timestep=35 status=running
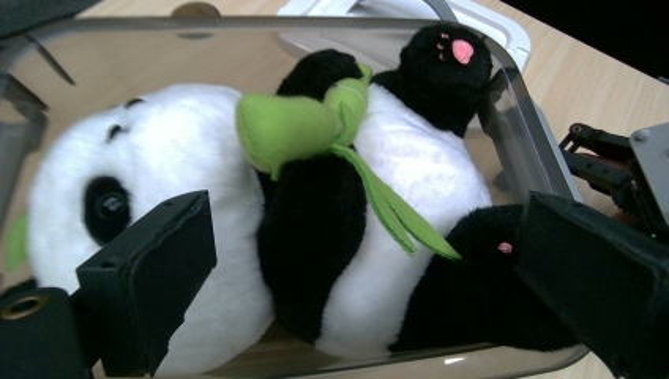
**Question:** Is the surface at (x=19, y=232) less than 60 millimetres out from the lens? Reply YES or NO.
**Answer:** NO

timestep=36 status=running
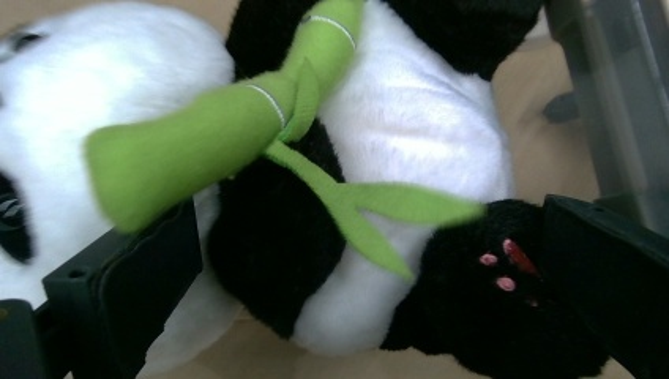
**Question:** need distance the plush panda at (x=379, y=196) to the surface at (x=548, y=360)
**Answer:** Looks like 59 millimetres.

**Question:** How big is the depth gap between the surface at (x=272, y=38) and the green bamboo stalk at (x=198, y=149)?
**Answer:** Around 46 millimetres, I think.

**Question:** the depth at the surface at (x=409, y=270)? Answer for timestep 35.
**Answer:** It's roughly 133 millimetres from the lens.

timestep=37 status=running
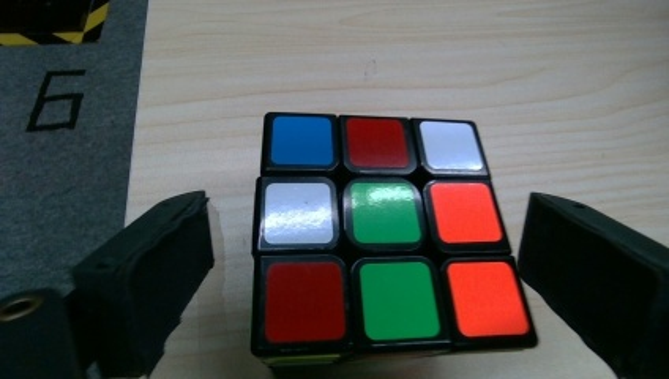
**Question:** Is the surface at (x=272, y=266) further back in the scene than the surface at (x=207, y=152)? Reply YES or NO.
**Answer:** NO

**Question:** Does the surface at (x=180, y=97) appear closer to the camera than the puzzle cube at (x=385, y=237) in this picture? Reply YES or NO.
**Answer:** NO

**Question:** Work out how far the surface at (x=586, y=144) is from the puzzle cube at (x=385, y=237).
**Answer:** Roughly 150 millimetres in a straight line.

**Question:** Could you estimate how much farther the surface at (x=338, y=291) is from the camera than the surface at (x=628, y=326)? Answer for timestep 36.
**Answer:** 35 millimetres farther.

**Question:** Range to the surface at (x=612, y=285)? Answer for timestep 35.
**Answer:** Looks like 64 millimetres.

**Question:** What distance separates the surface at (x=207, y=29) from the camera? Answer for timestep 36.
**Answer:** About 121 millimetres from the camera.

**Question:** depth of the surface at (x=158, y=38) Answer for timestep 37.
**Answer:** Depth: 176 millimetres.

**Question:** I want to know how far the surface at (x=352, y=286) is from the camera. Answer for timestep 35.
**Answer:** About 136 millimetres.

